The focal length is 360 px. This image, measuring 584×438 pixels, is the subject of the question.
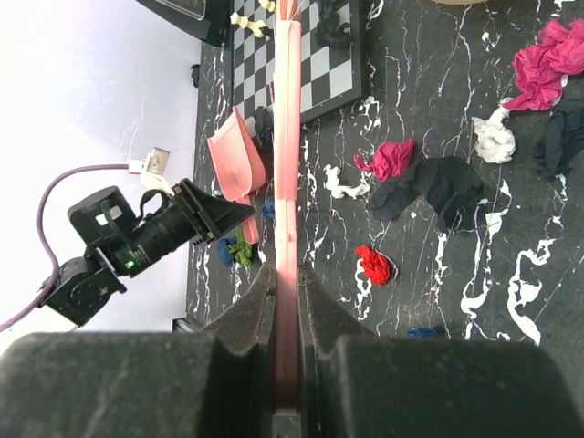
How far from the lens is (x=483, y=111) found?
1.032 ft

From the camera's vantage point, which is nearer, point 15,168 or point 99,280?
point 99,280

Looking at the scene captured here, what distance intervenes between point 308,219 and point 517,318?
0.28m

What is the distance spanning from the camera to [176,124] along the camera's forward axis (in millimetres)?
861

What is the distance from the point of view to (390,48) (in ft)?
1.31

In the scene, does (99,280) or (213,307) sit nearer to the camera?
(99,280)

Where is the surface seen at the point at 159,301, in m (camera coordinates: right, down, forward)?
(-0.322, 0.191, 0.862)

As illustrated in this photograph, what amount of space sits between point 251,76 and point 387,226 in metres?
0.37

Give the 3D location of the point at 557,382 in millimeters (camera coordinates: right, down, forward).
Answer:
(24, 15, 32)

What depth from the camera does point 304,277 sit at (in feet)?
0.40

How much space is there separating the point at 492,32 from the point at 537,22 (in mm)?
35

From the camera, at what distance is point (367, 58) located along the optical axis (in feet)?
1.39

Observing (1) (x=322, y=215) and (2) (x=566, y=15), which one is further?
(1) (x=322, y=215)

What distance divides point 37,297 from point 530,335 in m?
0.51

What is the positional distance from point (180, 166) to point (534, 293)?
775mm

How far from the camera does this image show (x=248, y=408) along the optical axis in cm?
4.6

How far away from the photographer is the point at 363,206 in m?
0.42

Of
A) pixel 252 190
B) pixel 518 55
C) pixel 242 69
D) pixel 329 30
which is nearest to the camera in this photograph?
pixel 518 55

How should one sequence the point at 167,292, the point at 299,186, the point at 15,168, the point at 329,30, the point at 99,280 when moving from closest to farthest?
the point at 329,30 → the point at 99,280 → the point at 299,186 → the point at 15,168 → the point at 167,292

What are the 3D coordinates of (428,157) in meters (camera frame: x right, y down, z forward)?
(0.136, -0.065, 0.356)

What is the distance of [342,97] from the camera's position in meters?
0.43

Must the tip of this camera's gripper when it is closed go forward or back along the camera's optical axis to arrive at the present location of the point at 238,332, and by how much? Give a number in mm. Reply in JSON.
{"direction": "back", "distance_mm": 71}

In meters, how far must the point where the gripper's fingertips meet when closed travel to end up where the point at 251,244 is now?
0.46

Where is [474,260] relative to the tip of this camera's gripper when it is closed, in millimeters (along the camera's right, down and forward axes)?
(163, 14, 168)

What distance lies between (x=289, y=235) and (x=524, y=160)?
0.817 feet

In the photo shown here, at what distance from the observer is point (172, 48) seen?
84.4 cm

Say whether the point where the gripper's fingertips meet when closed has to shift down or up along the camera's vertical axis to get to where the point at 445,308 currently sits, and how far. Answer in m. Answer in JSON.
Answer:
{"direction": "down", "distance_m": 0.062}
